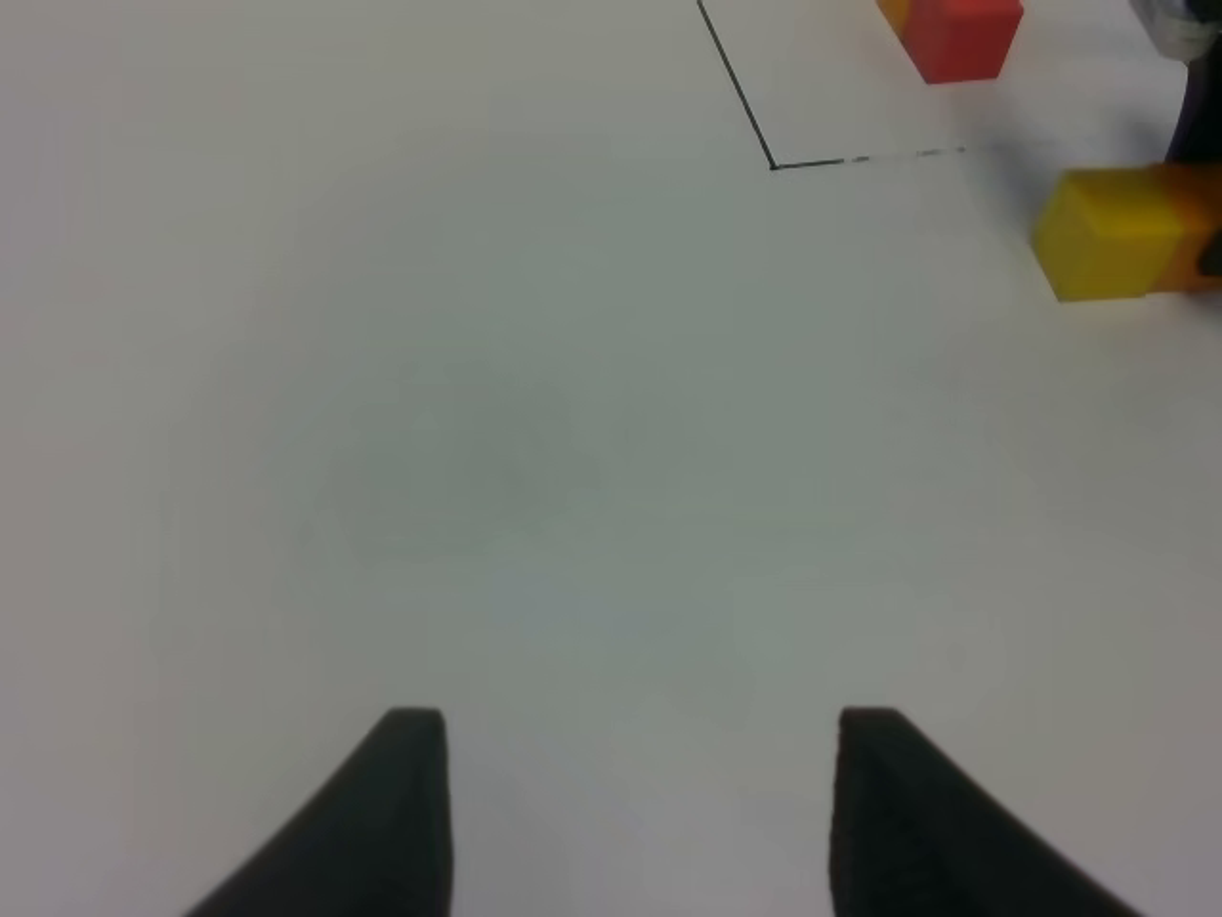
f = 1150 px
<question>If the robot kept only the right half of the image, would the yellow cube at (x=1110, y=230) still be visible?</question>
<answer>yes</answer>
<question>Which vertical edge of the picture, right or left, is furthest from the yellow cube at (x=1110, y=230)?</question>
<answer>left</answer>
